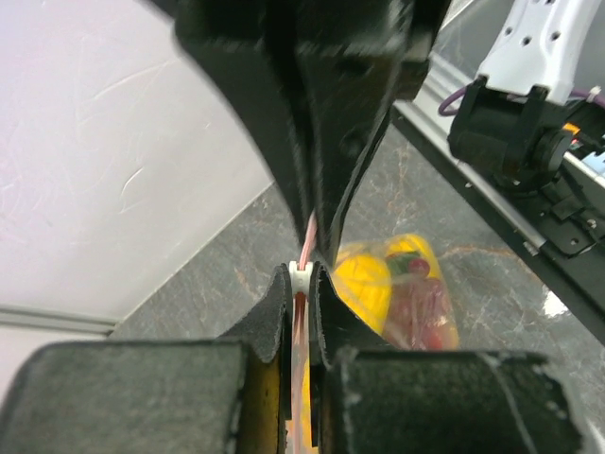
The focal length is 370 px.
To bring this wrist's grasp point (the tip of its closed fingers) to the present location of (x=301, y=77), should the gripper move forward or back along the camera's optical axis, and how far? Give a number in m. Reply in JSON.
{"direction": "back", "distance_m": 0.050}

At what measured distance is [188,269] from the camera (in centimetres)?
67.9

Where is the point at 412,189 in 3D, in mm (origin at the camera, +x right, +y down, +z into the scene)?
(136, -51, 480)

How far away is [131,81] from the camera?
1.528ft

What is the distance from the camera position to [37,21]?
386mm

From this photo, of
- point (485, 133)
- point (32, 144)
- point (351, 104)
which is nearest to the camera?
point (351, 104)

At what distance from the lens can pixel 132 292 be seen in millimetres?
758

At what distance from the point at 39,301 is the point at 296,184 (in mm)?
742

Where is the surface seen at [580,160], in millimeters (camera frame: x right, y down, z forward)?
(288, -72, 386)

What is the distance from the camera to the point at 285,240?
573 mm

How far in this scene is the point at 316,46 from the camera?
3.00 inches

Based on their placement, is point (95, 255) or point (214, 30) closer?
point (214, 30)

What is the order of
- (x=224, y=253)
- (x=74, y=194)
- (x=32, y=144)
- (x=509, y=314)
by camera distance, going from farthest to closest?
(x=224, y=253) > (x=74, y=194) > (x=32, y=144) > (x=509, y=314)

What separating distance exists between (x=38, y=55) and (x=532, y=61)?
492 mm

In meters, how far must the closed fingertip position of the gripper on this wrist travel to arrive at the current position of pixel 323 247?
0.014

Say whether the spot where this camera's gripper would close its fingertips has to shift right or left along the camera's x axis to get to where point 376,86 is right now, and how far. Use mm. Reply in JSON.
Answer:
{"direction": "right", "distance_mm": 18}

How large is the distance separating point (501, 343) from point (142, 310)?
2.052ft

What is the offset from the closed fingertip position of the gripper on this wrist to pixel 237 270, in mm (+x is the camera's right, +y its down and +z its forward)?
(-114, 49, 460)

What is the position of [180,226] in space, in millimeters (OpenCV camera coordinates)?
(-235, -4, 679)

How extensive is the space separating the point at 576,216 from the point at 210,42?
404 millimetres

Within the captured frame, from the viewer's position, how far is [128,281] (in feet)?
2.384

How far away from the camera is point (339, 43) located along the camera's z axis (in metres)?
0.075

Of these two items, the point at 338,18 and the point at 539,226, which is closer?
the point at 338,18

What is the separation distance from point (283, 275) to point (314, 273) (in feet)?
0.037

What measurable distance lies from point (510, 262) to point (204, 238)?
51.1 centimetres

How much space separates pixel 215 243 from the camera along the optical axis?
0.661 meters
